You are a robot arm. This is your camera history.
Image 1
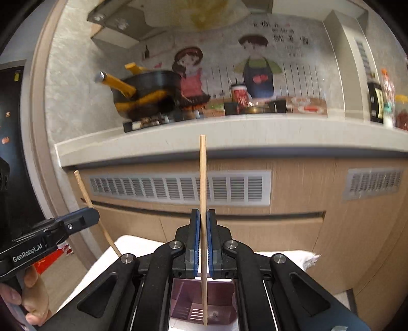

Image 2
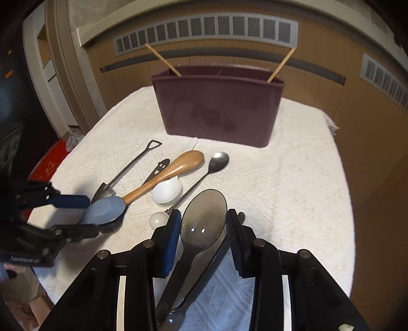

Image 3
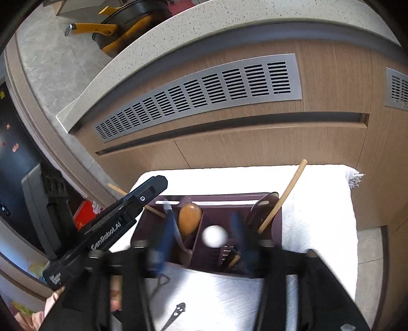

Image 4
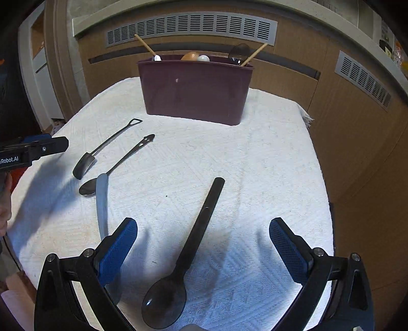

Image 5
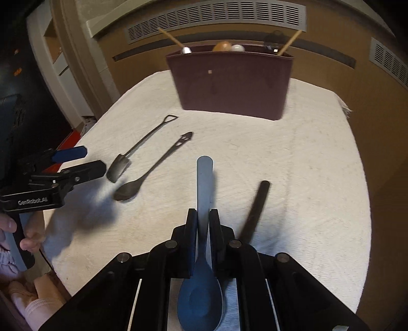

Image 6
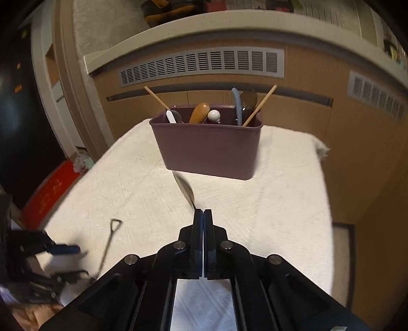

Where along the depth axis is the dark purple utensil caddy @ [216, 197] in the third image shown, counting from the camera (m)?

0.192 m

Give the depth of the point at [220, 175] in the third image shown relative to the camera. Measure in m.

0.365 m

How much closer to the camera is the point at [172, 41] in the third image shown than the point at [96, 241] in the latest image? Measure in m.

0.029 m

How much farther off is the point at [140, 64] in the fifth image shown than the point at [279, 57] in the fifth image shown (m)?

0.337 m

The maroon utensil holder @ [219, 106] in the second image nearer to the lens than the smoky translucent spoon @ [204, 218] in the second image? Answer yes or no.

No

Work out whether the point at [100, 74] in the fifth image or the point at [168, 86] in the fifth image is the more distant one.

The point at [100, 74] in the fifth image

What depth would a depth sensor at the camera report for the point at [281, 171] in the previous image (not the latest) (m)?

0.163 m

